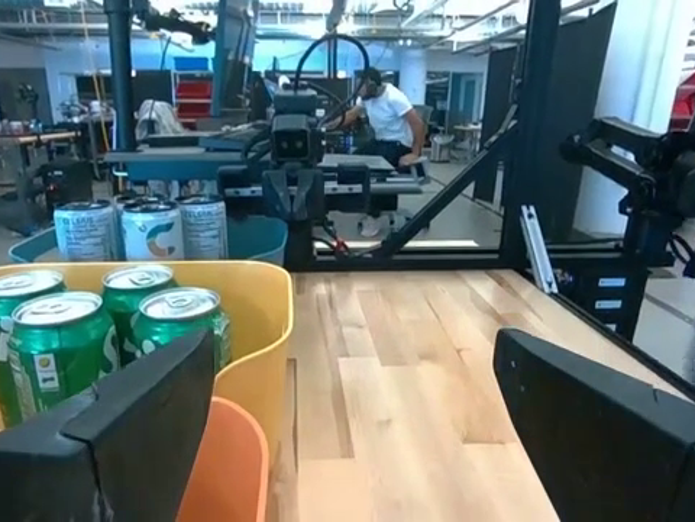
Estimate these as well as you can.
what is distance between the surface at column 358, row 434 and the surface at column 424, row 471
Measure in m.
approximately 0.061 metres
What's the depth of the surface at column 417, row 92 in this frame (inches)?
approximately 199.5 inches
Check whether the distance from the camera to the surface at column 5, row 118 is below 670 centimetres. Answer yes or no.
yes
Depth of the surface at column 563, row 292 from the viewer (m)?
approximately 0.817 metres
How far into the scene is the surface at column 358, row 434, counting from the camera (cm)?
approximately 37.9 centimetres
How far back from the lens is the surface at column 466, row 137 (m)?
approximately 5.243 metres
